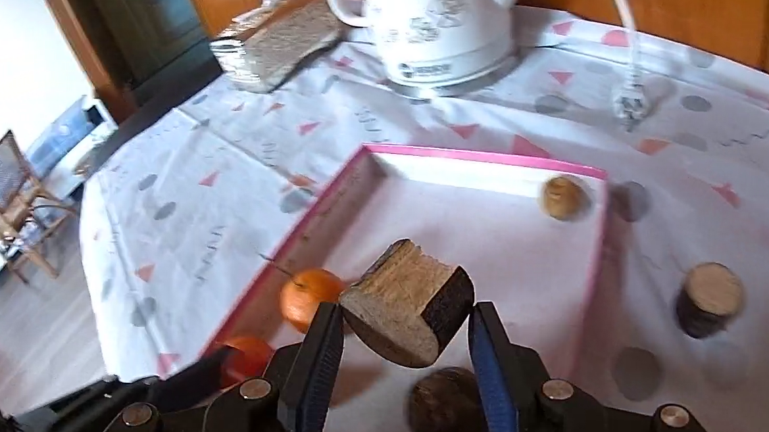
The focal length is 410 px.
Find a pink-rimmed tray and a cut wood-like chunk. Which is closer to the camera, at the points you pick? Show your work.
Pink-rimmed tray: at (479, 161), depth ≈ 27.3 cm
Cut wood-like chunk: at (410, 314), depth ≈ 11.0 cm
Comparison: 11.0 < 27.3
Closer to the camera: cut wood-like chunk
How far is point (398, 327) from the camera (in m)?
0.115
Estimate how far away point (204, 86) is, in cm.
67.3
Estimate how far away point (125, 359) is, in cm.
25.6
